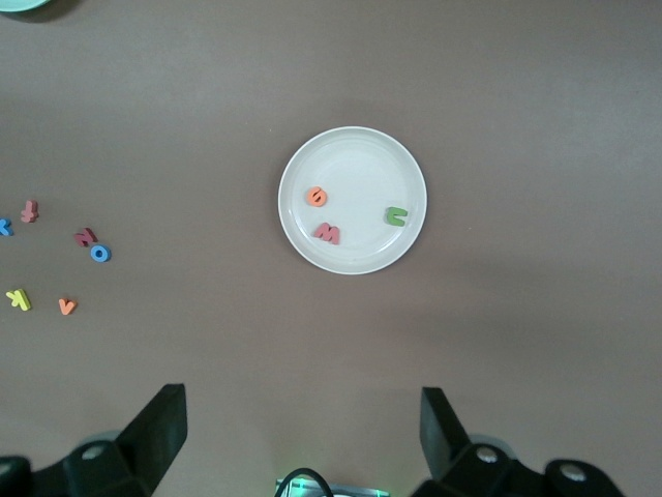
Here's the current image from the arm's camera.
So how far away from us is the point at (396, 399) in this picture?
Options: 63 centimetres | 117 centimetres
63 centimetres
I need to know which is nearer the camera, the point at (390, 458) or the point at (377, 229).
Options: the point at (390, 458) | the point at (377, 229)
the point at (377, 229)
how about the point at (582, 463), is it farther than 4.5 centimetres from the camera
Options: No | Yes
Yes
